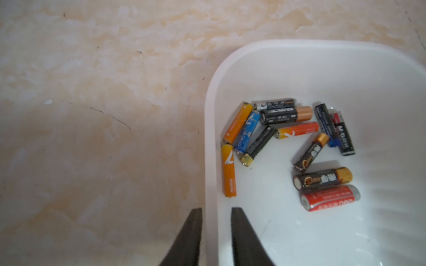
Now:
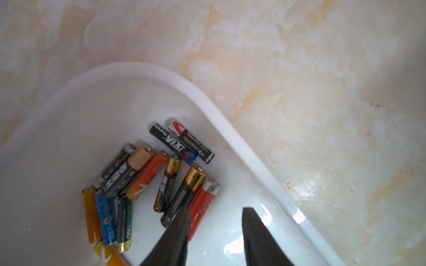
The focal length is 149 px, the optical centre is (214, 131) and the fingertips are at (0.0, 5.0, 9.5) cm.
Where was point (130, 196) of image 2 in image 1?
[280, 133]
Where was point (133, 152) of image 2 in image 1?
[300, 106]
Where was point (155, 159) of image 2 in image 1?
[312, 123]
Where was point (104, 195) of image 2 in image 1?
[262, 116]
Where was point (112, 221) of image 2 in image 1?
[251, 138]
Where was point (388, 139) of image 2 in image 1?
out of view
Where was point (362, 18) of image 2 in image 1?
out of view
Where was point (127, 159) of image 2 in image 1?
[293, 107]
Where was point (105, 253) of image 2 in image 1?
[232, 156]
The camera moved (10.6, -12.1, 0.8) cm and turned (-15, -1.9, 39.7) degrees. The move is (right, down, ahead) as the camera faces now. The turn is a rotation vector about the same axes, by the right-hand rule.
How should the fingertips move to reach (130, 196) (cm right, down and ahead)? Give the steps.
Same point in image 1: (280, 133)
Lens distortion: small
Without the rotation = (280, 133) rotated by (15, 1.9, -39.7) degrees = (262, 47)
Shift in y = 47 - 196 = -149 px
Pixels from centre = 47 - 131 = -84 px
Depth = (focal length * move down - pixels from centre * move ahead) / shift = (149 * (-12.1) - (-84) * 0.8) / (-149) = (-1802.9 - (-67.2)) / (-149) = -1735.7 / (-149) = 11.6 cm
Right of the camera: about -6.5 cm
Down from the camera: about 4.8 cm
From the fingertips = (right, down, depth) - fingertips = (-6.5, 4.8, 11.6) - (0.0, 5.0, 9.5) = (-6.5, -0.2, 2.1) cm
Between the fingers? no
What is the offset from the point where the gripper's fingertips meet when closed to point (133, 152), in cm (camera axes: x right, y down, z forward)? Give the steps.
Same point in image 1: (300, 106)
Lens distortion: small
Without the rotation = (300, 106) rotated by (15, 1.9, -39.7) degrees = (263, 4)
Shift in y = 4 - 152 = -148 px
Pixels from centre = 4 - 131 = -127 px
Depth = (focal length * move down - pixels from centre * move ahead) / shift = (149 * (-12.1) - (-127) * 0.8) / (-148) = (-1802.9 - (-101.6)) / (-148) = -1701.3 / (-148) = 11.5 cm
Right of the camera = (x - centre x) * depth / focal length = (133 - 214) * 11.5 / 149 = -6.3 cm
Down from the camera = (y - centre y) * depth / focal length = (152 - 131) * 11.5 / 149 = 1.6 cm
From the fingertips = (right, down, depth) - fingertips = (-6.3, 1.6, 11.5) - (0.0, 5.0, 9.5) = (-6.3, -3.4, 2.0) cm
Between the fingers? no
